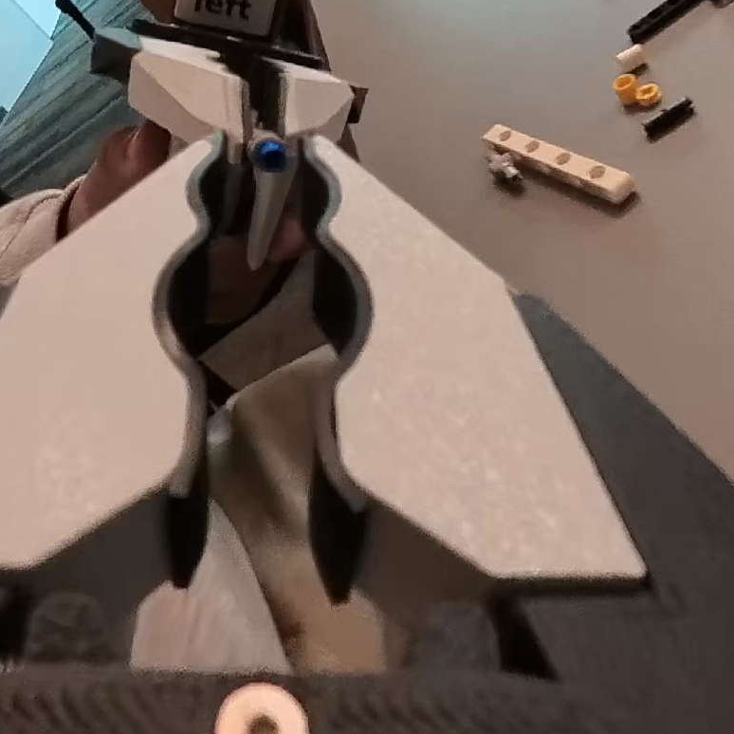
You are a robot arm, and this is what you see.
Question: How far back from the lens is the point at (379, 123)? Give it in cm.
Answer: 35.6 centimetres

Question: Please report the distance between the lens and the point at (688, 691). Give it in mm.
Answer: 66 millimetres

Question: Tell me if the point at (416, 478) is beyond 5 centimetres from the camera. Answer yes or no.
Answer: yes

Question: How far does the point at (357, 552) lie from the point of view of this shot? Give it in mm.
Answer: 79 millimetres

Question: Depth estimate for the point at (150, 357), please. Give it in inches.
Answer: 3.3 inches

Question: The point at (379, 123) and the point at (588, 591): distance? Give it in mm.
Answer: 316 millimetres

